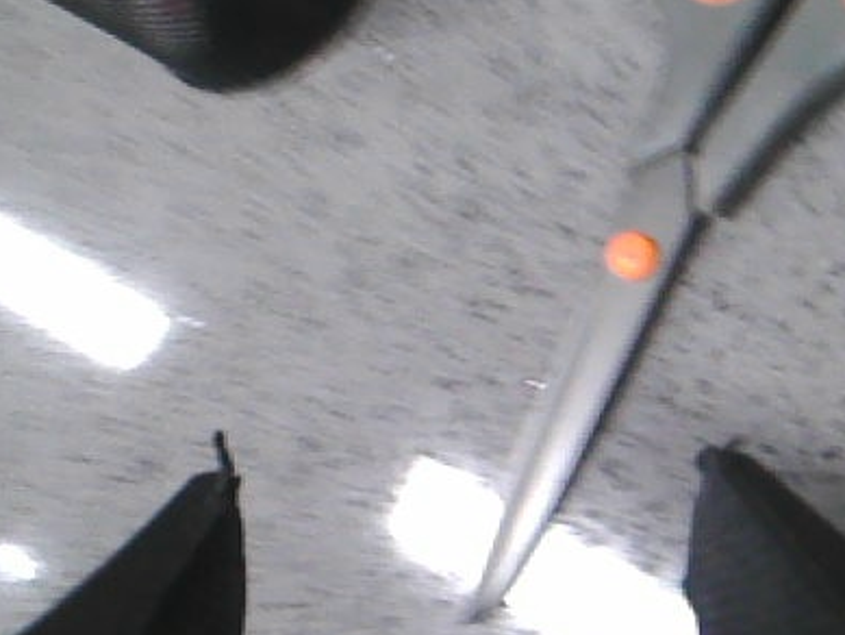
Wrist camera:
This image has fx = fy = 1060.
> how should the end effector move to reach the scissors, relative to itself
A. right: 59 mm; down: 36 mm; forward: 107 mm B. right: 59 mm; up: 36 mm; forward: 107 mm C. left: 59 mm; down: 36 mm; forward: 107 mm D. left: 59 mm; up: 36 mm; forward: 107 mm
B
